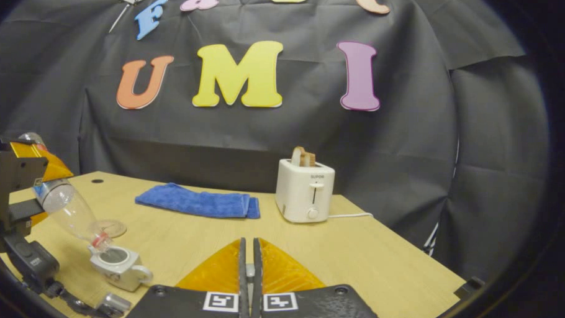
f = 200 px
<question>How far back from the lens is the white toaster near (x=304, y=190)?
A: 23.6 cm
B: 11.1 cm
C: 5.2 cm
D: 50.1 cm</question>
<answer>D</answer>
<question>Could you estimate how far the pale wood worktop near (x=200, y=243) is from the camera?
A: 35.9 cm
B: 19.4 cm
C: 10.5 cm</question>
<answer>A</answer>
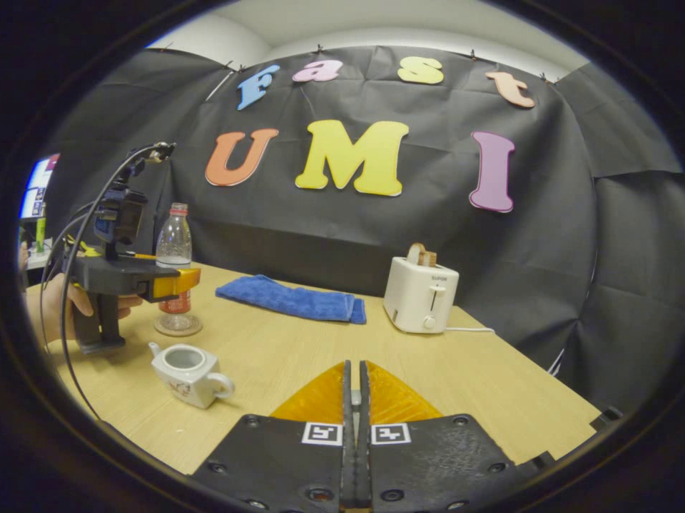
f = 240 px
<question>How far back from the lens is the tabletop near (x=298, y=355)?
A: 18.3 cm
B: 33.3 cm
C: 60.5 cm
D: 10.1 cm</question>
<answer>B</answer>
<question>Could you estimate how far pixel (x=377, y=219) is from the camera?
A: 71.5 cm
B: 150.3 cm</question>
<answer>A</answer>
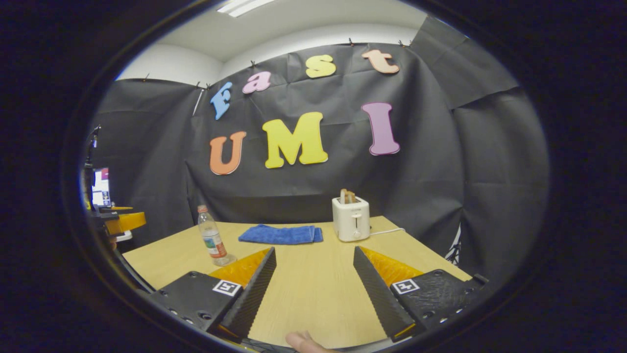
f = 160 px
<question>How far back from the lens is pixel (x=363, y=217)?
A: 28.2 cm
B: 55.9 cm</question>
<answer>B</answer>
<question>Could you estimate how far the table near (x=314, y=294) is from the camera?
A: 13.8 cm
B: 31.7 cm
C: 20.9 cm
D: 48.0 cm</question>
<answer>B</answer>
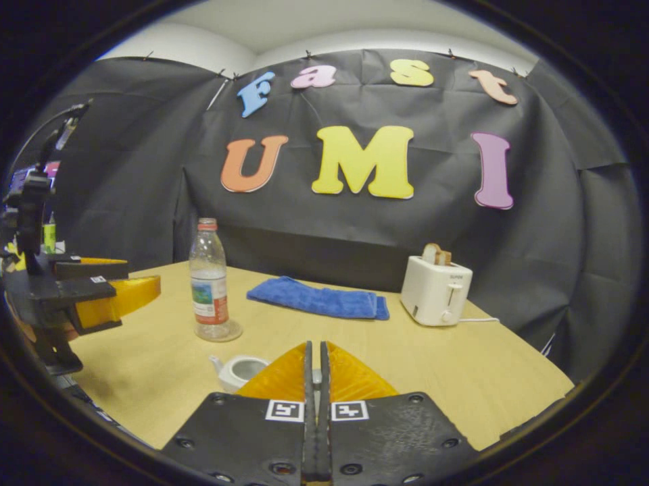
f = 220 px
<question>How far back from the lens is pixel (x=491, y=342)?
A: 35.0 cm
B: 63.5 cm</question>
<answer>A</answer>
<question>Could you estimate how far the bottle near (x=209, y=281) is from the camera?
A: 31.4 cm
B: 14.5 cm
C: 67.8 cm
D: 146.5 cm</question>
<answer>A</answer>
